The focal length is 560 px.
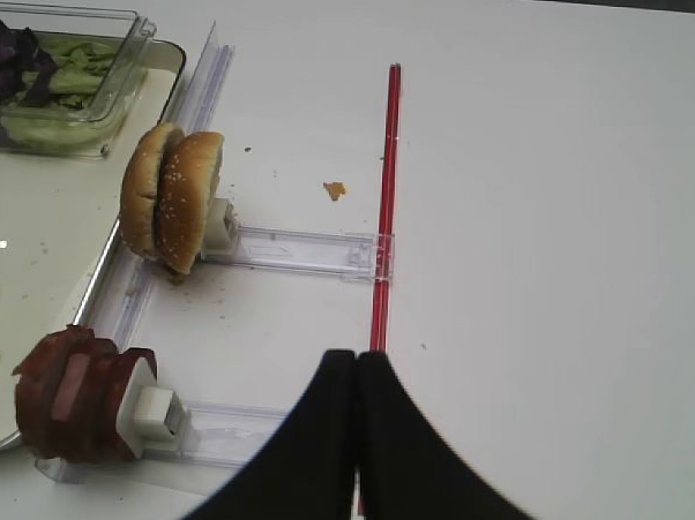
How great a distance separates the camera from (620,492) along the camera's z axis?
324 millimetres

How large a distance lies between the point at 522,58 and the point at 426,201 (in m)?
0.22

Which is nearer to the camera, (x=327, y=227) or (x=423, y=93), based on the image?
(x=327, y=227)

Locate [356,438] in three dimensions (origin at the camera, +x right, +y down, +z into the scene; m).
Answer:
(0.002, 0.032, 0.103)

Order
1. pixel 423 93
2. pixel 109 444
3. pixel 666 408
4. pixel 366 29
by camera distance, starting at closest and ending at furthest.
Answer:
pixel 109 444
pixel 666 408
pixel 423 93
pixel 366 29

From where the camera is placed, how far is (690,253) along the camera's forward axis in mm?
420

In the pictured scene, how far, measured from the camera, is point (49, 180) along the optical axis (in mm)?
440

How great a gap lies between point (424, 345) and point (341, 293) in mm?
67

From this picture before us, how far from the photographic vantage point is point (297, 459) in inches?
3.08

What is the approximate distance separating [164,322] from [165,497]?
4.28 inches

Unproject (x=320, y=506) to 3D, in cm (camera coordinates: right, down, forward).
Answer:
(-0.3, 2.9, 6.7)

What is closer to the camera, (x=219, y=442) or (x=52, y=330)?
(x=219, y=442)

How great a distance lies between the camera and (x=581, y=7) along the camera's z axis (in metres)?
0.61

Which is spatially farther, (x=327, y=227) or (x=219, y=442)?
(x=327, y=227)

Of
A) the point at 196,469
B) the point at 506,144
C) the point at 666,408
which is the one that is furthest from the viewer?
the point at 506,144

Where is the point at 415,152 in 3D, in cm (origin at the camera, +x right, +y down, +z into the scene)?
(5.7, -9.1, 47.3)

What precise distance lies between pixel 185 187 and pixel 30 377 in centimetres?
12.4

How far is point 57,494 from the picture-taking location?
0.32 m

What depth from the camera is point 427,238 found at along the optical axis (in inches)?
16.60

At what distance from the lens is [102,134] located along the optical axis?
0.45 meters

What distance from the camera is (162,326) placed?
37.4 centimetres

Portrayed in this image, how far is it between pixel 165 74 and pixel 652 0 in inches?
22.73

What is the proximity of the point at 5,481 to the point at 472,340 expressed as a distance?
0.28 meters
